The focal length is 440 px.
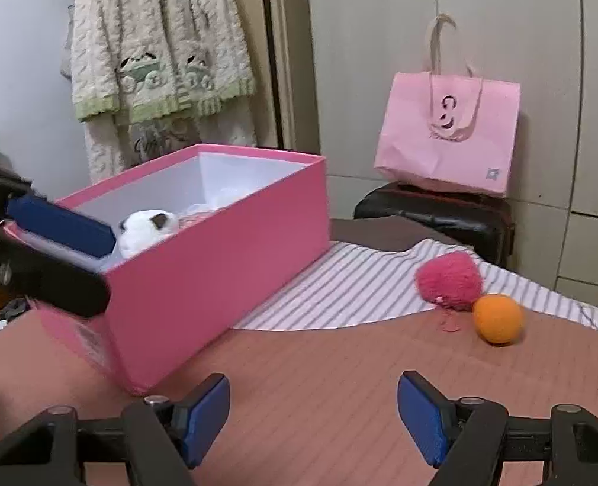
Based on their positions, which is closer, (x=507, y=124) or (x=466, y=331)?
(x=466, y=331)

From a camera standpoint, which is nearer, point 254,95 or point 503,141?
point 503,141

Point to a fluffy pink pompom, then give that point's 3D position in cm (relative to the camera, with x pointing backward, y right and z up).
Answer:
[450,279], at (-37.8, 13.5, -3.1)

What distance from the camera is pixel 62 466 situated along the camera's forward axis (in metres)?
0.060

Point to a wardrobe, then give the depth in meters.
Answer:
(502, 13), 0.837 meters

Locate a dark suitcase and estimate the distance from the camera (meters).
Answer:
(437, 214), 0.923 meters

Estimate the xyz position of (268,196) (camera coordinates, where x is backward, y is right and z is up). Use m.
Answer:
(-0.394, -0.027, 0.041)

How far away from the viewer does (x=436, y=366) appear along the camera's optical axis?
1.051 feet

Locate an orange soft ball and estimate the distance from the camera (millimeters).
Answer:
(499, 319), 321 millimeters

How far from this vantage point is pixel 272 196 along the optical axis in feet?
1.305

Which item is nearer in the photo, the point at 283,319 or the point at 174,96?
the point at 283,319

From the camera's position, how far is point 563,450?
62 millimetres

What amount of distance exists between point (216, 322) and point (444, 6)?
3.045 ft

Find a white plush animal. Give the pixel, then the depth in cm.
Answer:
[147,227], 44.1 cm

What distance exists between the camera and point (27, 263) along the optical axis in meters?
0.121

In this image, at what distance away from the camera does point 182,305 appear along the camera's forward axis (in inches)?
13.08

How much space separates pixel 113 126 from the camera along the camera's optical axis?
1140 mm

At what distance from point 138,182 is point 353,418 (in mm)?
373

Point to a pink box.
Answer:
(212, 273)

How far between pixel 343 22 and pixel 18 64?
1176mm

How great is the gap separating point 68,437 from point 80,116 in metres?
1.160

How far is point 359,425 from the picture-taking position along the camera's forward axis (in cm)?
27.5

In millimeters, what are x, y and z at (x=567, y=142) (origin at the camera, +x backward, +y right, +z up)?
(-879, 624, 248)
